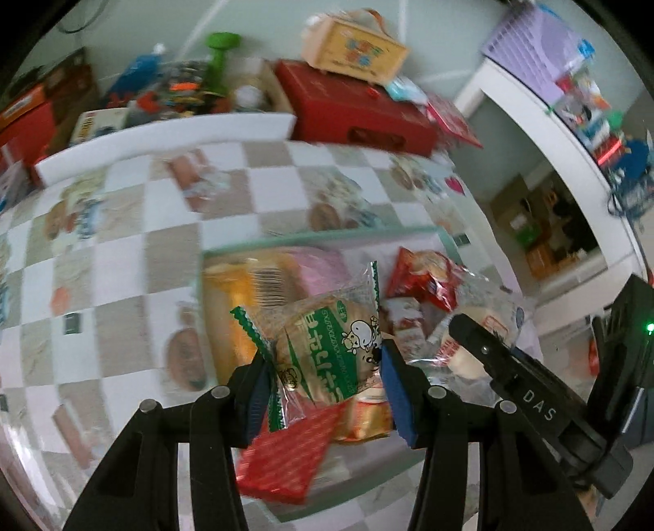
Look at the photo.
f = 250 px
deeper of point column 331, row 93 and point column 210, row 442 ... point column 331, row 93
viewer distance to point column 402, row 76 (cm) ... 46
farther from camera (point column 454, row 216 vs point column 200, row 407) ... point column 454, row 216
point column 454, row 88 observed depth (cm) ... 56
